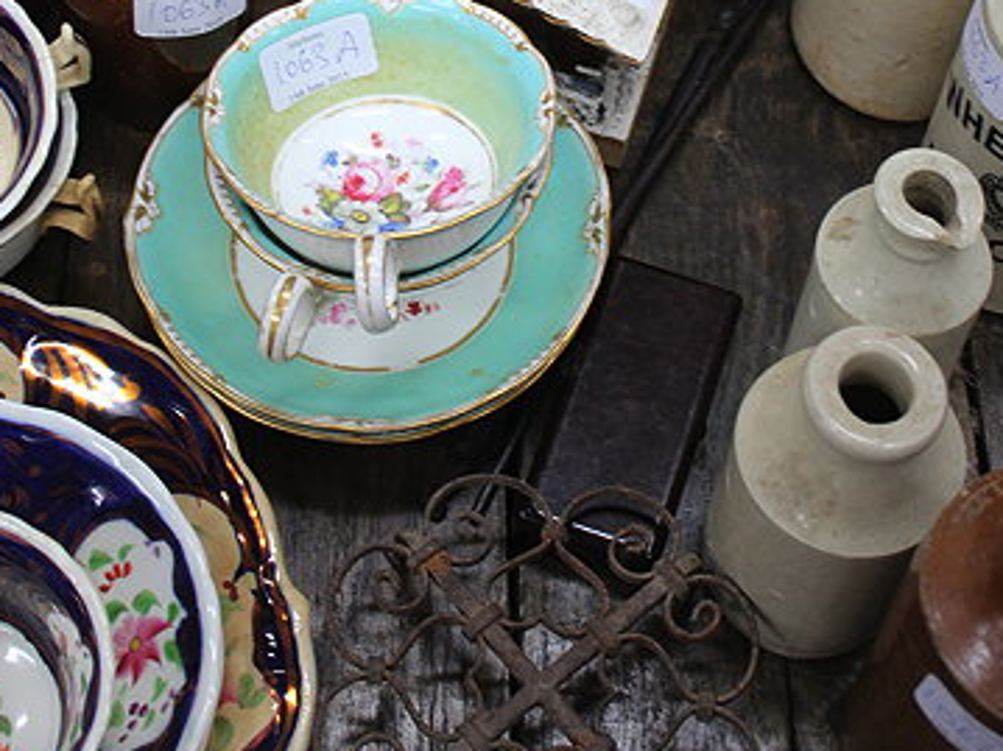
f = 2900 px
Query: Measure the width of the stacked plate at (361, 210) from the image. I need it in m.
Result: 0.143 m
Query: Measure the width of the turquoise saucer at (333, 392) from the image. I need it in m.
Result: 0.134 m
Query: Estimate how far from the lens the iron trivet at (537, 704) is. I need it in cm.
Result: 78.9 cm
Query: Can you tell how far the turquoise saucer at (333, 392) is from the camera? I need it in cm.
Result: 85.2 cm
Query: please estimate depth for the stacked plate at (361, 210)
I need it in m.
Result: 0.867 m
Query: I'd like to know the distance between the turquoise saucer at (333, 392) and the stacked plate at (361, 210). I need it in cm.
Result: 5.5 cm
